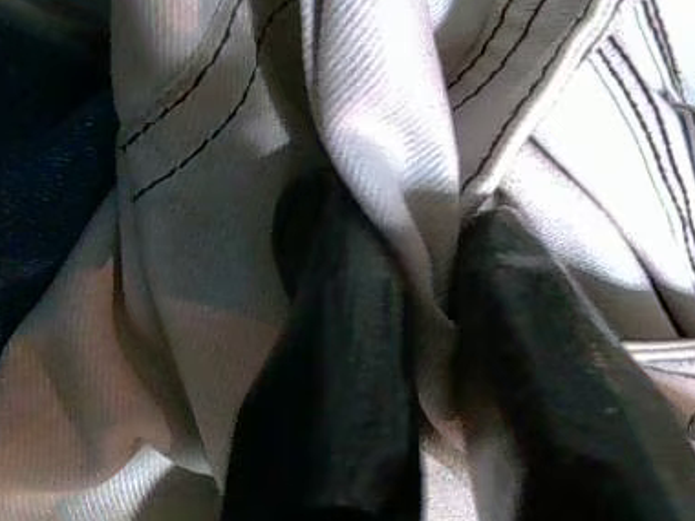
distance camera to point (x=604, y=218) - 4.4 inches
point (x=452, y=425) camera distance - 3.3 inches
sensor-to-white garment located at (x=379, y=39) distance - 2.9 inches
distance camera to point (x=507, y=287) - 2.9 inches
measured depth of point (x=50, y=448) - 3.7 inches
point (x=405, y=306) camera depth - 2.9 inches
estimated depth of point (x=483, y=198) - 3.5 inches
